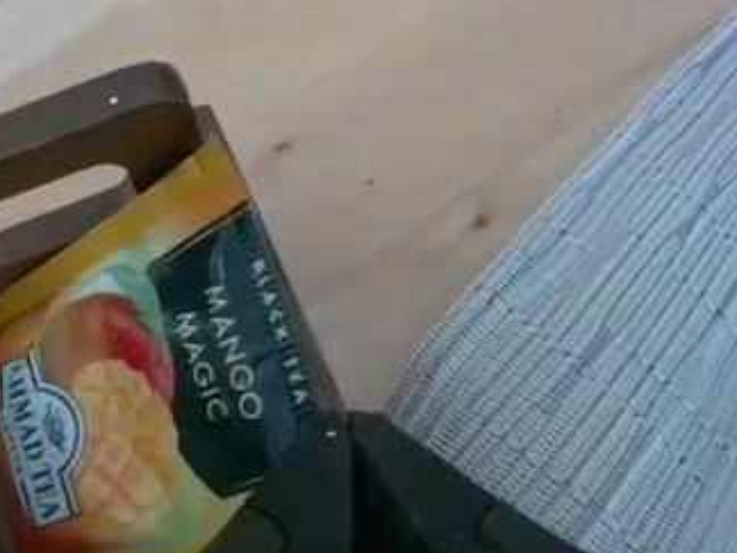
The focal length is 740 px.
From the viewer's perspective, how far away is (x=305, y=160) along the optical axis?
6.82 inches

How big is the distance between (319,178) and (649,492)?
0.310 ft

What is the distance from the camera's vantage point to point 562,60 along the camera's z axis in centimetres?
18.8

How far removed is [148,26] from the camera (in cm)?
18.3

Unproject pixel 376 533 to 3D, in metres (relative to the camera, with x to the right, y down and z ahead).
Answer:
(0.001, 0.029, 0.084)

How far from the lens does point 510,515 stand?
7.4 centimetres

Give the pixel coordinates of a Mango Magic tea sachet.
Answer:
(133, 403)

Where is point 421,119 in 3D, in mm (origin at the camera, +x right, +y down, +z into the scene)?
(12, -37, 179)

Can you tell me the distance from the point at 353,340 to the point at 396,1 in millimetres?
90

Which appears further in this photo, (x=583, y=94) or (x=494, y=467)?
(x=583, y=94)

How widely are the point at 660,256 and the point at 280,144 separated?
0.288 feet

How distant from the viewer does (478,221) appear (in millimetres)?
171

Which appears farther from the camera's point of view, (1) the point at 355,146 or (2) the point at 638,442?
(1) the point at 355,146

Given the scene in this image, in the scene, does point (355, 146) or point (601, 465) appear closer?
point (601, 465)

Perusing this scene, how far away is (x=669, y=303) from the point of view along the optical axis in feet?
0.54

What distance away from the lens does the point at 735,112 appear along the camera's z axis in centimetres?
18.5

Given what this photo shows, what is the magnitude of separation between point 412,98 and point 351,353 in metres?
0.07

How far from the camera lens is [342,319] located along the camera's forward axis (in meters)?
0.16
